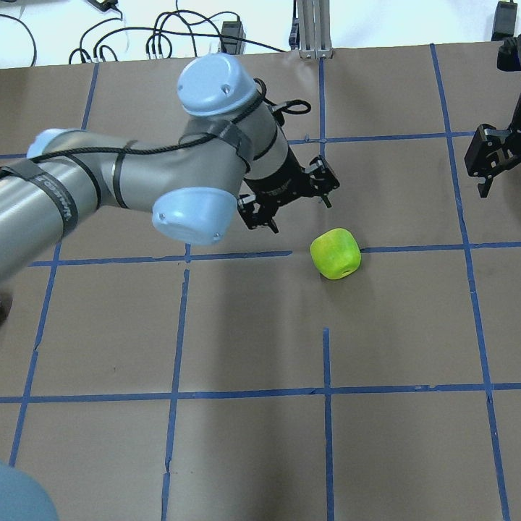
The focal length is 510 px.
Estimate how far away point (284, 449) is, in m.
0.75
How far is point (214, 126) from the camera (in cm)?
50.7
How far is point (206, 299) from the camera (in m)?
0.86
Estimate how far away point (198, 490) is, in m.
0.74
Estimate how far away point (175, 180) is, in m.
0.49
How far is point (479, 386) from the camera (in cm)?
77.6
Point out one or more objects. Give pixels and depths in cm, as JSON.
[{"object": "aluminium frame post", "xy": [315, 37], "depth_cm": 102.1}]
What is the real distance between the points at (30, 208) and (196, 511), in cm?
50.5
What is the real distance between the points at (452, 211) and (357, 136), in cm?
23.9
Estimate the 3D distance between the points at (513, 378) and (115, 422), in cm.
61.7
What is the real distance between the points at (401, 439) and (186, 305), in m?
0.41
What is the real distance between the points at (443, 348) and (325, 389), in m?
0.20
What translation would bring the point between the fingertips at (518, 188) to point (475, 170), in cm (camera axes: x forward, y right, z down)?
-4.9, -7.1, -1.4
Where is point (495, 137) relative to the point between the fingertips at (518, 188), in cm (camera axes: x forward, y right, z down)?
-8.3, -5.9, -4.5
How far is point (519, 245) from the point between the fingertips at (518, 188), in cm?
25.4
